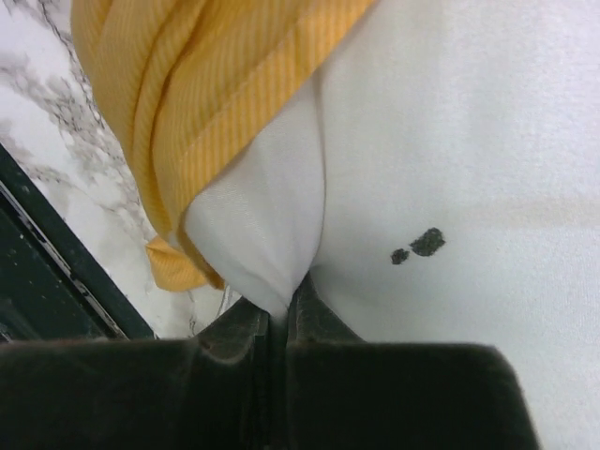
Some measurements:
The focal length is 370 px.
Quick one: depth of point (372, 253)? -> 12.9 centimeters from the camera.
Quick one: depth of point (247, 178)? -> 10.9 centimeters from the camera.
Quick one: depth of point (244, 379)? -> 5.2 centimeters from the camera.
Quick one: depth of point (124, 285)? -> 27.4 centimeters from the camera.
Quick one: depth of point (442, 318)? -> 13.0 centimeters from the camera.
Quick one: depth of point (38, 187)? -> 27.5 centimeters from the camera.
